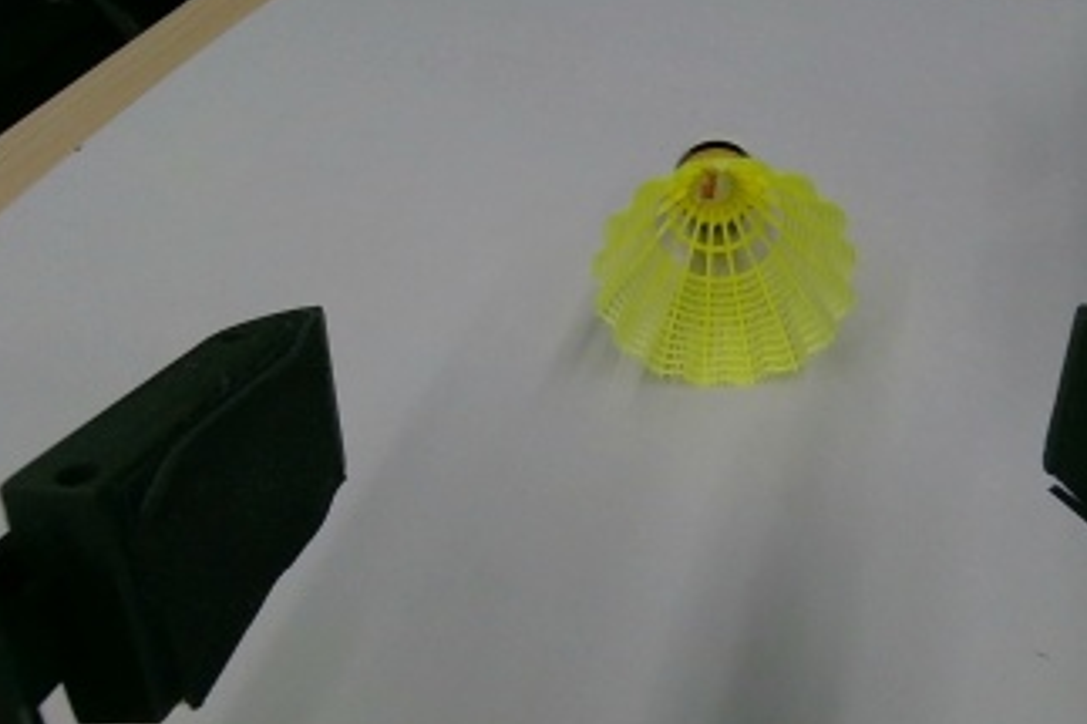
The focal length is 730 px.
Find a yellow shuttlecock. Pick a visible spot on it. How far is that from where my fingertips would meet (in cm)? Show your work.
Where the fingertips would meet: pixel (708, 343), depth ≈ 11.2 cm
Yellow shuttlecock: pixel (735, 308), depth ≈ 20.6 cm
Forward = object depth - fingertip depth = 20.6 - 11.2 = 9.4 cm
Right of the fingertips ≈ 1.6 cm
Down from the fingertips ≈ -0.8 cm
Straight-line distance = sqrt(forward^2 + right^2 + down^2) = sqrt(9.4^2 + 1.6^2 + (-0.8)^2) = 9.6 cm
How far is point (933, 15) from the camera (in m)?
0.312
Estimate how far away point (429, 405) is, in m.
0.206
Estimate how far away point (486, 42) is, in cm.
32.8
